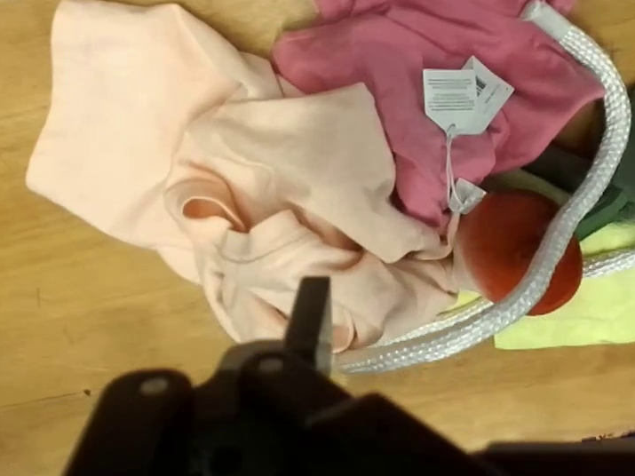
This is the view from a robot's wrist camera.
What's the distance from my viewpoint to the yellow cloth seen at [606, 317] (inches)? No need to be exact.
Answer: Approximately 17 inches.
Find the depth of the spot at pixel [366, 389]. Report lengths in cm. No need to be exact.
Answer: Approximately 54 centimetres.
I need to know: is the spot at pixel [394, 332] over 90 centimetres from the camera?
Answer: No.
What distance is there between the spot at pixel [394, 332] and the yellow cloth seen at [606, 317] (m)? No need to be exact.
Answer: Approximately 0.16 metres.
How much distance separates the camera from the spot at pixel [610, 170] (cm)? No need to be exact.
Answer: Approximately 37 centimetres.
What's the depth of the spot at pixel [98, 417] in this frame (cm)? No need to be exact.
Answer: Approximately 10 centimetres.
